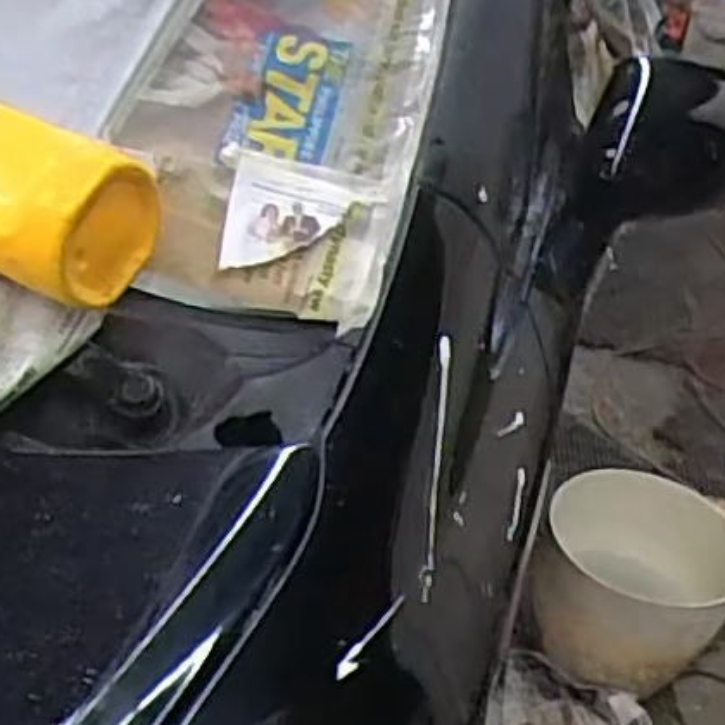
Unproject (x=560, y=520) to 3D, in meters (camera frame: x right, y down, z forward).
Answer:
(0.343, 0.275, 1.753)

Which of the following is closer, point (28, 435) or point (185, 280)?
point (28, 435)

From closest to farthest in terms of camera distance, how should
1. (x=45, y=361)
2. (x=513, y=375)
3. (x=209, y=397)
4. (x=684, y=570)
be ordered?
(x=45, y=361) → (x=209, y=397) → (x=513, y=375) → (x=684, y=570)

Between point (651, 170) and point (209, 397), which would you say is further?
point (651, 170)

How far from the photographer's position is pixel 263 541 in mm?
505

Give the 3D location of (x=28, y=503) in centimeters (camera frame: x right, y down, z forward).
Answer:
(-16.3, 6.9, 47.9)

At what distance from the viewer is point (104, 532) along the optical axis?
48.1 cm

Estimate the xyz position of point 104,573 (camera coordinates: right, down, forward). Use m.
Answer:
(-0.123, 0.101, 0.469)

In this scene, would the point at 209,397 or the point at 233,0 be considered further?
the point at 233,0

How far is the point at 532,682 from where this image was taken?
1.67 metres

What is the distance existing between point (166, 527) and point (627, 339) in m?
2.42

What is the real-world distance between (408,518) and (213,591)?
250 mm

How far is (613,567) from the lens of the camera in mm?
1814

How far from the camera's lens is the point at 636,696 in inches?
63.43

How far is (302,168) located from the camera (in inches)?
25.54

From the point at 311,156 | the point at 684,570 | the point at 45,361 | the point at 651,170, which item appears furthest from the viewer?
the point at 684,570

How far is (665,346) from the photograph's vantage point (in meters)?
2.78

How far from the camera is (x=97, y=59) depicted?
662 mm

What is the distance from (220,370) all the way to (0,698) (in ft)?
0.74

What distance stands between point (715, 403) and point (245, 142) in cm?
221.4

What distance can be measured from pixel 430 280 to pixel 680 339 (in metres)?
2.31

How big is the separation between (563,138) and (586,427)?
1.28 metres

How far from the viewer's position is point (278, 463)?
0.53 meters
